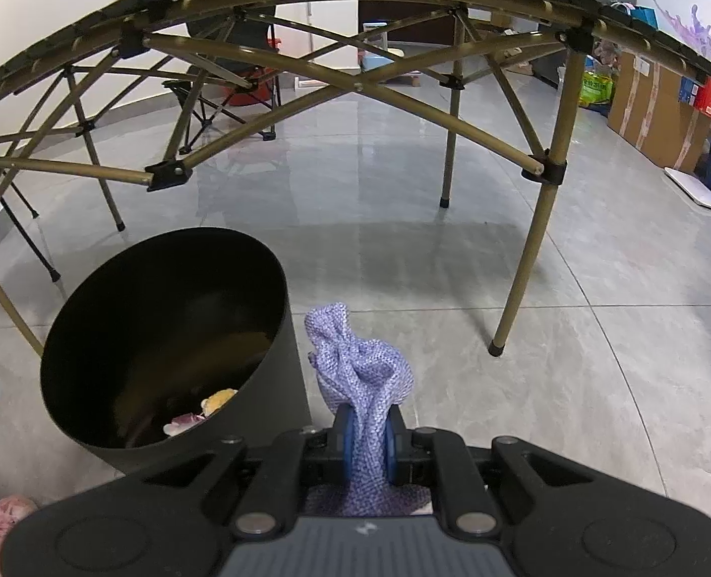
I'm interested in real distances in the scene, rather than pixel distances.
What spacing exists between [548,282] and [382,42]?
5.340ft

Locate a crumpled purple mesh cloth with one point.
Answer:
(361, 364)

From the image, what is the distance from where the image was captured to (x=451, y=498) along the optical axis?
5.9cm

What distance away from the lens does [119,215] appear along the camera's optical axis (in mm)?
899

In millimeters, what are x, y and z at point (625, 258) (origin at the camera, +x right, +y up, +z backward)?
(652, 91, -739)

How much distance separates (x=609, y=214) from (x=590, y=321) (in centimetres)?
49.5

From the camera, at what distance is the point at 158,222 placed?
0.85 metres

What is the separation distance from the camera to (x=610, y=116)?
1.58 m

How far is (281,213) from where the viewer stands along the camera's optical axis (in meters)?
0.84

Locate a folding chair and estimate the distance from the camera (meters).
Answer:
(230,55), 0.257 meters

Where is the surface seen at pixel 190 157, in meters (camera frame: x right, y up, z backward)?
(-0.166, 0.136, -0.339)

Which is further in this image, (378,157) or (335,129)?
(335,129)

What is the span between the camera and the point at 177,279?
352 millimetres

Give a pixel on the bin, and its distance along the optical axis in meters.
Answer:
(164, 334), 0.377 meters

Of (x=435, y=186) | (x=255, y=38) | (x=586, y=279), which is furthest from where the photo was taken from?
(x=255, y=38)

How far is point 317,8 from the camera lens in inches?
57.18

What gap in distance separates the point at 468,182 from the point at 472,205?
0.12 meters

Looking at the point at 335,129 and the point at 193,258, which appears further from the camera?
the point at 335,129

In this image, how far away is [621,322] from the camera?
1.948 ft

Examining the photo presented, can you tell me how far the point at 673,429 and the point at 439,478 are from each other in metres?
0.65
